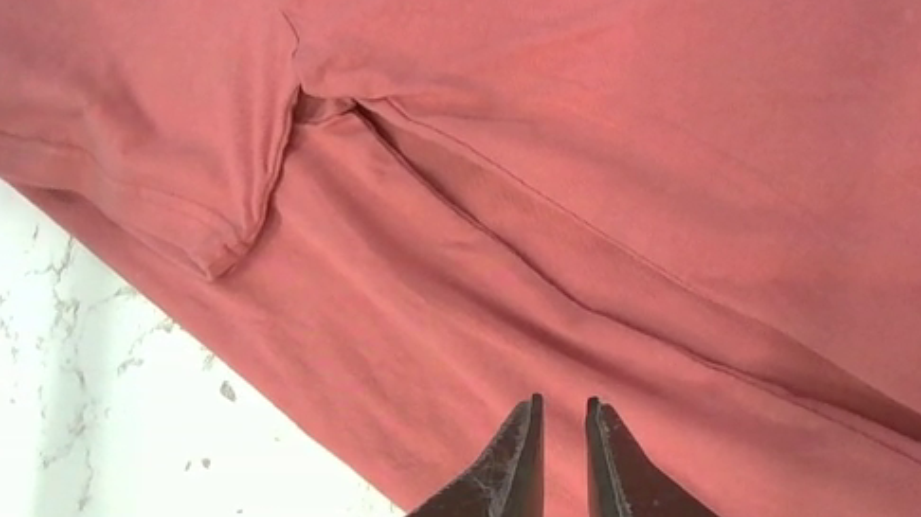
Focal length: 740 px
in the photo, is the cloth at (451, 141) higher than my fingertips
yes
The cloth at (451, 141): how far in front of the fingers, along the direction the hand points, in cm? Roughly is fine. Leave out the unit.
14
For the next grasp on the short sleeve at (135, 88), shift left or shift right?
left
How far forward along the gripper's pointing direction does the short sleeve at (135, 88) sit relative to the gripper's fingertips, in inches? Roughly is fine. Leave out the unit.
9
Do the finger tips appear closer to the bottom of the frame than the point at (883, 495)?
no
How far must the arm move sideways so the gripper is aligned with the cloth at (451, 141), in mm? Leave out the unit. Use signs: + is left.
41
